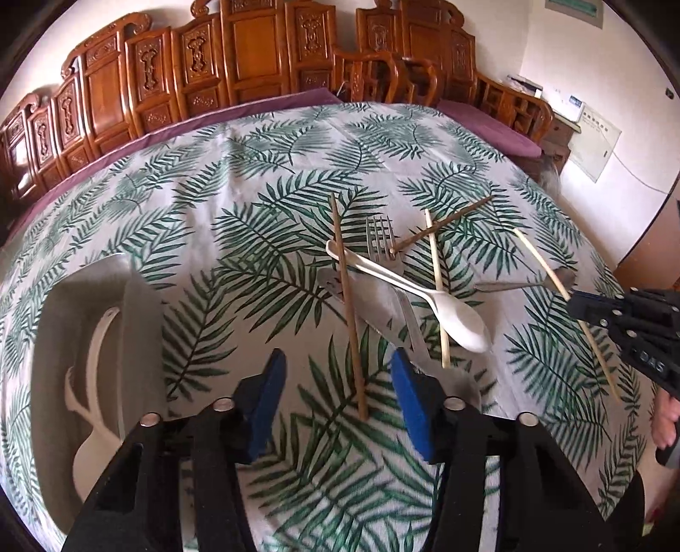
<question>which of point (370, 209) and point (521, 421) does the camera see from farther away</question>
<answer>Point (370, 209)</answer>
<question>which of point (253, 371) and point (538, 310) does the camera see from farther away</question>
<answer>Point (538, 310)</answer>
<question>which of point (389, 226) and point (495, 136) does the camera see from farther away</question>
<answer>Point (495, 136)</answer>
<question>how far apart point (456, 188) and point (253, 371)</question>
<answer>0.303 metres</answer>
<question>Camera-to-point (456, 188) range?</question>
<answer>0.290 metres</answer>
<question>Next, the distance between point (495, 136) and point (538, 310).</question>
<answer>0.866 metres</answer>
